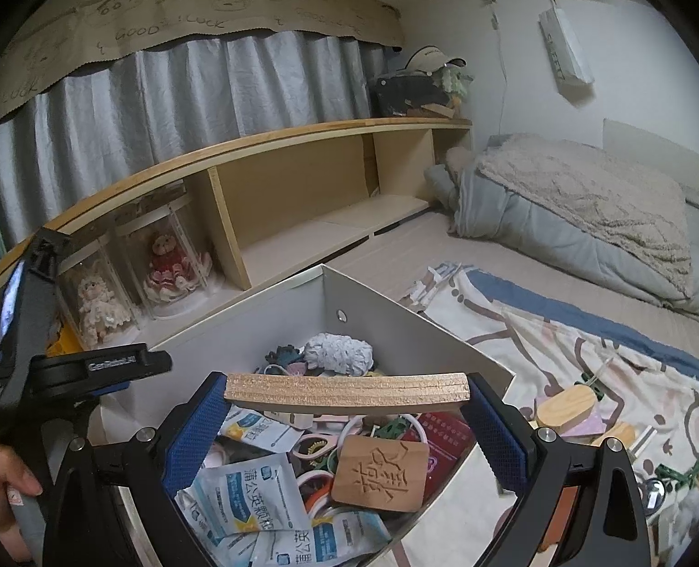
Guess how far the patterned cloth near (549, 338) is from the lens. 337 millimeters.
What's the distance from my viewpoint to the flat wooden board near (346, 390)? 100 millimeters.
Less than 400 millimeters between the lens and the carved wooden tag near (380, 472)? Yep.
